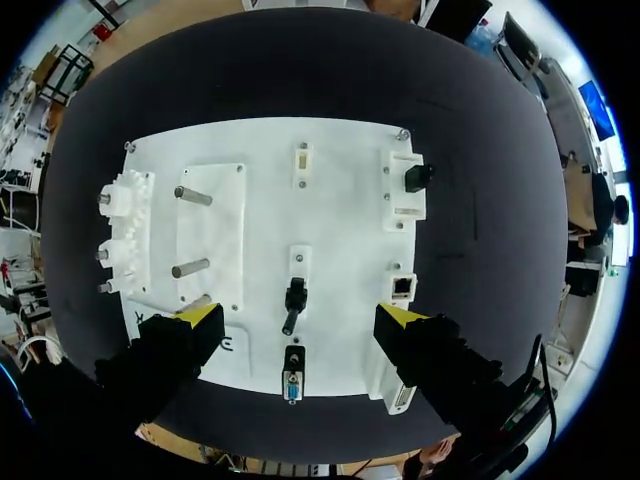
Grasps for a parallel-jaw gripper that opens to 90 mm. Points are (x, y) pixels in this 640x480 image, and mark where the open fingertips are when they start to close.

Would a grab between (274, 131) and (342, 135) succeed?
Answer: No

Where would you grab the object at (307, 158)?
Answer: [[281, 166], [325, 167]]

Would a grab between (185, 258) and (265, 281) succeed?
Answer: No

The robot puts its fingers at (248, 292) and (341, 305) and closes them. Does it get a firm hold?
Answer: Yes

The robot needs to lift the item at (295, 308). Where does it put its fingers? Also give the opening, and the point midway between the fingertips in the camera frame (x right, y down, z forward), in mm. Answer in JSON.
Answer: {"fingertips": [[275, 300], [313, 302]], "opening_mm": 23, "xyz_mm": [-8, 41, 122]}

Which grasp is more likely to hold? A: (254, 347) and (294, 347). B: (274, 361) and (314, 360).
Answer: B

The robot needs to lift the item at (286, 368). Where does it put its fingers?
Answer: [[271, 365], [318, 367]]

